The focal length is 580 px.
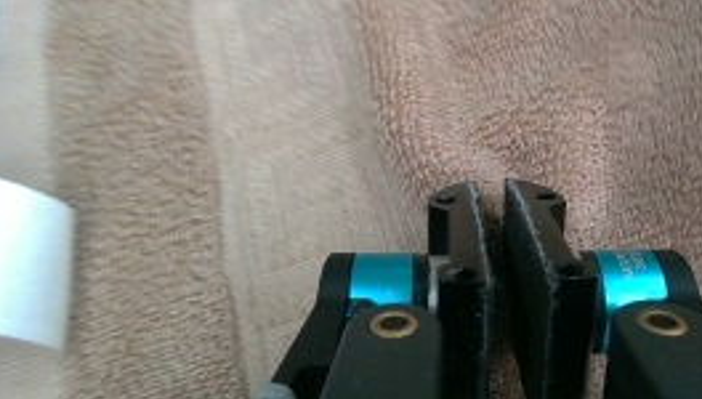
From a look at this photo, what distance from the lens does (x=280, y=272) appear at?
0.469ft

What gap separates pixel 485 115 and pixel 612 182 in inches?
1.39

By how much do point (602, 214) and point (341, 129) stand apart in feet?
0.241

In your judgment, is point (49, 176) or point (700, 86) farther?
point (49, 176)

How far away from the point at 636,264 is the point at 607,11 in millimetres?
90

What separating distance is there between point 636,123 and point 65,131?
148 millimetres

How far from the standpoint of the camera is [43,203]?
156 millimetres

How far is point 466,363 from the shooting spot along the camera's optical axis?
78mm

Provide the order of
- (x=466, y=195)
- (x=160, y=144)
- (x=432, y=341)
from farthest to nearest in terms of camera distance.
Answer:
(x=160, y=144) > (x=466, y=195) > (x=432, y=341)

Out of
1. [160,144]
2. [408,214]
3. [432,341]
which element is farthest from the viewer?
[160,144]

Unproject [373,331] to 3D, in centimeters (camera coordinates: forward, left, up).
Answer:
(6.9, -0.3, -1.6)

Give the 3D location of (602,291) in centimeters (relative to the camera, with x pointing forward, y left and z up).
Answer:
(7.5, -3.4, -1.2)

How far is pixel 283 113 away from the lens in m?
0.167

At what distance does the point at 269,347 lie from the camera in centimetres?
13.0

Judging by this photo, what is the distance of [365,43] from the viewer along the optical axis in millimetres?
164

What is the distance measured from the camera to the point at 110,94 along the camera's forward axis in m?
0.171

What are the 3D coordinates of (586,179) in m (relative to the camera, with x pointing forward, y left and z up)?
(0.123, -0.052, 0.004)

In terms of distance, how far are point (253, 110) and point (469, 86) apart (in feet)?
0.200

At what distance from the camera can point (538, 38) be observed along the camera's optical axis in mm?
147

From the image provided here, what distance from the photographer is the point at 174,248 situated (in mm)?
145

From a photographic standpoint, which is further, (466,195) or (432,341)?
(466,195)

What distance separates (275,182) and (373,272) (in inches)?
3.12

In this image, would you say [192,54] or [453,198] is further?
[192,54]
